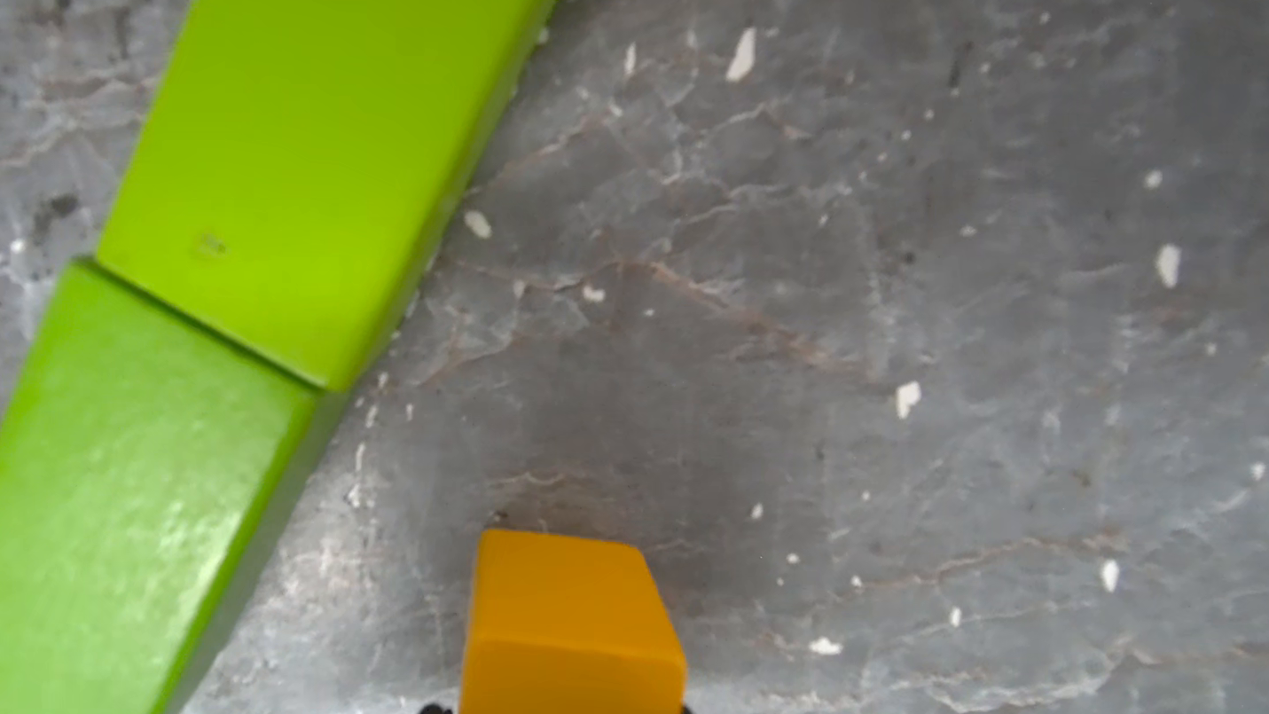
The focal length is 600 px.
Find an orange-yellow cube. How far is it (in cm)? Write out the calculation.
Position in the image: (568, 621)
Edges: (462, 679), (683, 703)
Size in pixels = sqrt((683 - 462)**2 + (703 - 679)**2) = 222 px
True size ~ 2.9 cm
Distance from the camera = focal length * true size / size in pixels = 600 * 2.9 / 222 = 7.8 cm
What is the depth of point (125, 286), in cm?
6.5
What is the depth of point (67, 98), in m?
0.09
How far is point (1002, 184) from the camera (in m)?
0.10
